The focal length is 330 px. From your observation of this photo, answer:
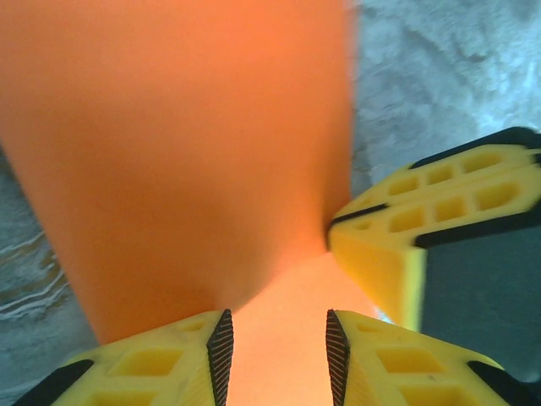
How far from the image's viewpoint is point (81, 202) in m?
0.070

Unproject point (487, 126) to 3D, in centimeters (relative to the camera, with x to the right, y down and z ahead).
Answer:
(12.7, -4.6, 19.5)

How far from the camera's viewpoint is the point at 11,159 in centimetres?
6.2

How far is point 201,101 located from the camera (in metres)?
0.083

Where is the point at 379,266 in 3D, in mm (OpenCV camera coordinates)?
(31, 19, 98)

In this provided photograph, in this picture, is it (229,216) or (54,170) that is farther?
(229,216)

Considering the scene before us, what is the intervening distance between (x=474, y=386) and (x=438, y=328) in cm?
4.3

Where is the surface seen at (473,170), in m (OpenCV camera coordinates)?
(0.065, -0.011, 0.107)

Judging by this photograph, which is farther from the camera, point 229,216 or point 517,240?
point 229,216

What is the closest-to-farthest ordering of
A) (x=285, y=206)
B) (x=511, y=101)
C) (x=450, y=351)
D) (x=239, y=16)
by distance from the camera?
(x=450, y=351)
(x=239, y=16)
(x=285, y=206)
(x=511, y=101)

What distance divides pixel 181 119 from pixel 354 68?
0.067 meters

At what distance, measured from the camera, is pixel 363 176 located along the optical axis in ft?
0.426

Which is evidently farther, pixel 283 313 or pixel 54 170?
pixel 283 313

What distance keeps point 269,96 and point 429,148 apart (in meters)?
0.098

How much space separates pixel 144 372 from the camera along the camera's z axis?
0.069 metres

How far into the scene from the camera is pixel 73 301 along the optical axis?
7.3 cm

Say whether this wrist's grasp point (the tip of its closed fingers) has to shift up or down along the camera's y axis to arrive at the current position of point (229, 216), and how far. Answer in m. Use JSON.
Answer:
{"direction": "up", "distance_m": 0.031}

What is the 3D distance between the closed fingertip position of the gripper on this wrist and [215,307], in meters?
0.020

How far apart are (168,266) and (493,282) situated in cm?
8.2

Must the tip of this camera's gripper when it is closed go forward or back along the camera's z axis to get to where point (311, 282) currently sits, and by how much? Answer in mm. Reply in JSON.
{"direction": "forward", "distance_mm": 29}

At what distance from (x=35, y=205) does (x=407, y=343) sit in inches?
3.18

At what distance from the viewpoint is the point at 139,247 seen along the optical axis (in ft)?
0.263

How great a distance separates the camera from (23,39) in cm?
6.0

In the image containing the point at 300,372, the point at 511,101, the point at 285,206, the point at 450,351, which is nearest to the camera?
the point at 450,351

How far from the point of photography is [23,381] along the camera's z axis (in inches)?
2.75

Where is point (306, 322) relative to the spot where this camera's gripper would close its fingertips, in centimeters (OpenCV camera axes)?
(1.1, 1.0, 3.1)

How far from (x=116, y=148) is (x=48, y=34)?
2.4 centimetres
